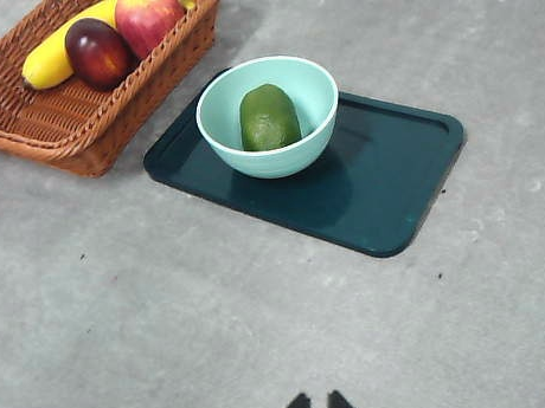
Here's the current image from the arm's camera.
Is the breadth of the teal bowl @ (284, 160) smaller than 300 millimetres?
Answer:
yes
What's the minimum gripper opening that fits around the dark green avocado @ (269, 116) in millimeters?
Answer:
48
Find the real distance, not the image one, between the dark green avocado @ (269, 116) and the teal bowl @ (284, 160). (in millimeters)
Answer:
43
